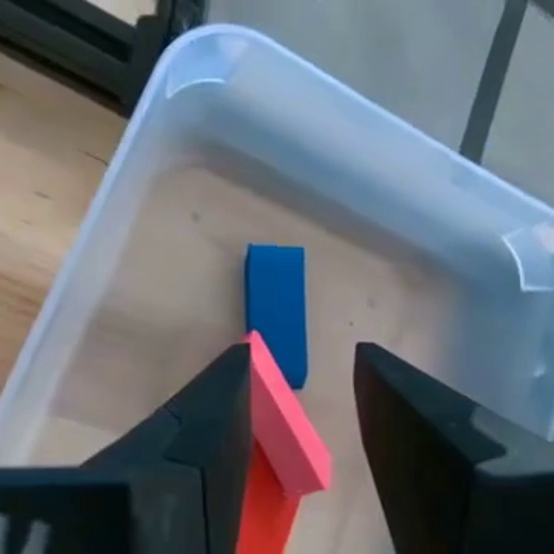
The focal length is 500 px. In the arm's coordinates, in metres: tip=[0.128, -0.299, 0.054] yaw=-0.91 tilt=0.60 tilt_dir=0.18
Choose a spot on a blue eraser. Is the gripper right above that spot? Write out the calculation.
Blue eraser: pixel (276, 308)
Where the gripper would land: (235, 361)
Gap right in the image ≈ 0.011 m
Gap up in the image ≈ 0.017 m
Image right, in the arm's axes = (cos(yaw), sin(yaw)) = (cos(-0.91), sin(-0.91)) = (0.614, -0.790)
Image up, in the arm's axes = (-sin(yaw), cos(yaw)) = (0.790, 0.614)
Move = gap right × image right + gap up × image up = 0.011 × (0.614, -0.790) + 0.017 × (0.790, 0.614) = (0.020, 0.002) m
Target = tip + move = (0.128, -0.299) + (0.020, 0.002) = (0.148, -0.297) m
Length of the move = √(0.020² + 0.002²) = 0.02010 m
Lined up (within 0.02 m)? 0.02010 ≥ 0.02, so no
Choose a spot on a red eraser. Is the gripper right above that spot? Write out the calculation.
Red eraser: pixel (276, 439)
Where the gripper would land: (235, 361)
Gap right in the image ≈ -0.005 m, ignoring height (the point only appears right of the landing spot because of the viewpoint)
Gap up in the image ≈ -0.018 m
Image right, in the arm's axes = (cos(yaw), sin(yaw)) = (cos(-0.91), sin(-0.91)) = (0.614, -0.790)
Image up, in the arm's axes = (-sin(yaw), cos(yaw)) = (0.790, 0.614)
Move = gap right × image right + gap up × image up = -0.005 × (0.614, -0.790) + (-0.018) × (0.790, 0.614) = (-0.017, -0.007) m
Target = tip + move = (0.128, -0.299) + (-0.017, -0.007) = (0.111, -0.306) m
Length of the move = √((-0.017)² + (-0.007)²) = 0.018 m
Lined up (within 0.02 m)? 0.018 < 0.02, so yes
